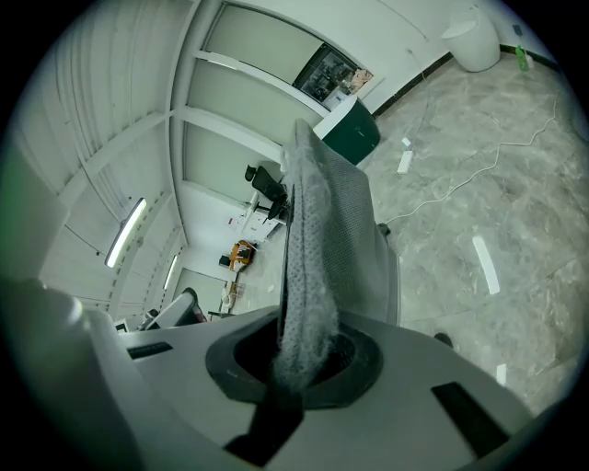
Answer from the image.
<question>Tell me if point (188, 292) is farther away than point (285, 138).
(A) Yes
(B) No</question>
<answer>B</answer>
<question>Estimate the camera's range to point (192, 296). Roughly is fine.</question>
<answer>0.2 metres</answer>
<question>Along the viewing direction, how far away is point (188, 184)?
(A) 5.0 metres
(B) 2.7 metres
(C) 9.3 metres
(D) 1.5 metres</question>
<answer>B</answer>
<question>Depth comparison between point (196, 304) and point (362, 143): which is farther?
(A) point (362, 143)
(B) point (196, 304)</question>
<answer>A</answer>
